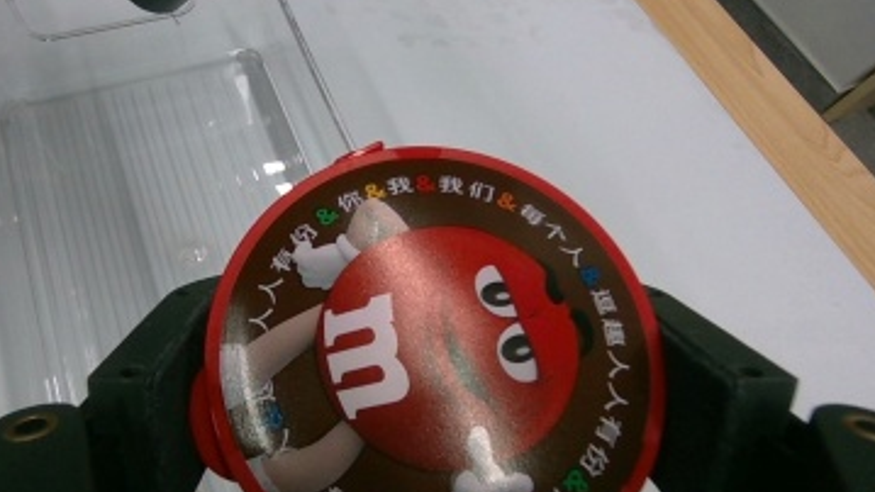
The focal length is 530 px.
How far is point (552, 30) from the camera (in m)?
0.364
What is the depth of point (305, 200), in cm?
8.4
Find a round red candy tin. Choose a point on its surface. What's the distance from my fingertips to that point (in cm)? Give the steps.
Where the fingertips would meet: pixel (408, 315), depth ~ 11.2 cm
Round red candy tin: pixel (430, 359), depth ~ 7.9 cm
Ahead = object depth - fingertip depth = 7.9 - 11.2 = -3.3 cm
Right of the fingertips ~ 0.1 cm
Down from the fingertips ~ 0.4 cm
Straight-line distance = sqrt(ahead**2 + right**2 + down**2) = sqrt((-3.3)**2 + 0.1**2 + 0.4**2) = 3.3 cm
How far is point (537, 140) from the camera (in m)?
0.323
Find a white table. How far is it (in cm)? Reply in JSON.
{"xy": [486, 84], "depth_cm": 33.7}
